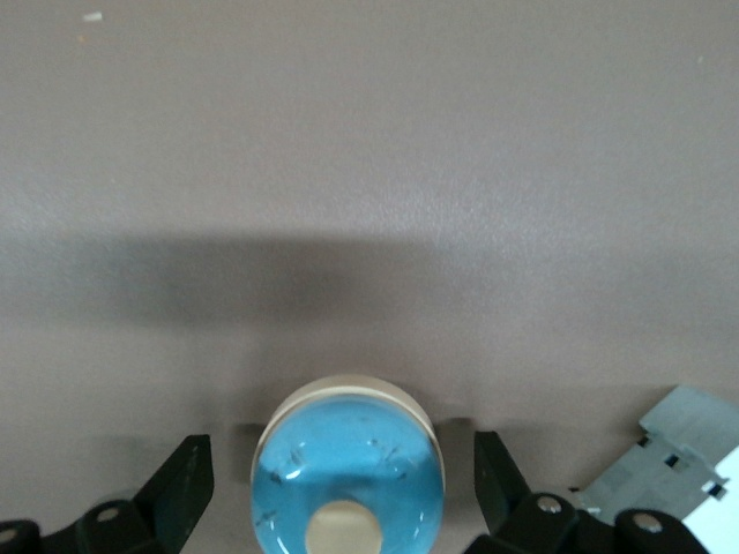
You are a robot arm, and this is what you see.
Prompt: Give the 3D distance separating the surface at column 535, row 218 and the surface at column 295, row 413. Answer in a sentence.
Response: In the real scene, the surface at column 535, row 218 and the surface at column 295, row 413 are separated by 10 cm, point to point.

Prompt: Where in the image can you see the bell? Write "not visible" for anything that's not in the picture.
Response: column 348, row 444

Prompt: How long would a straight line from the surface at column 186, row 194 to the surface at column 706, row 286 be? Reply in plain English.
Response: Straight-line distance, the surface at column 186, row 194 to the surface at column 706, row 286: 18 cm.

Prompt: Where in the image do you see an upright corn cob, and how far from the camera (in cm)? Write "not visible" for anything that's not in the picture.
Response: not visible

